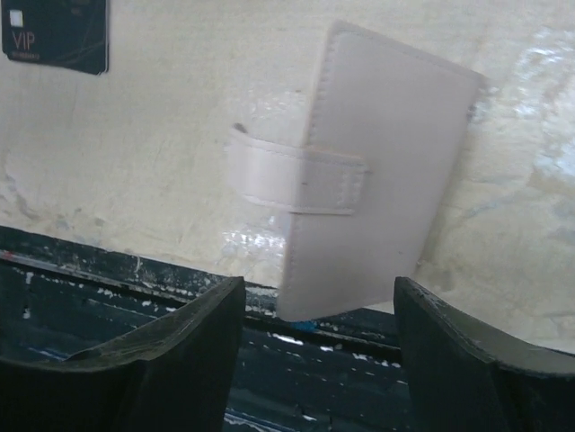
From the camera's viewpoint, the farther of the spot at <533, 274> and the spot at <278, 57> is the spot at <278, 57>.
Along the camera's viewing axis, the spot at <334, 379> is 21.8 cm out.
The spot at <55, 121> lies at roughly 27.4 cm from the camera.
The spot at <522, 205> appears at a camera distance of 16.6 cm.
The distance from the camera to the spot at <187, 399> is 8.3 cm.
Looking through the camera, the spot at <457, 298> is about 18.5 cm away.
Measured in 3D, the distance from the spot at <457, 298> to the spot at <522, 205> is 5.4 cm.
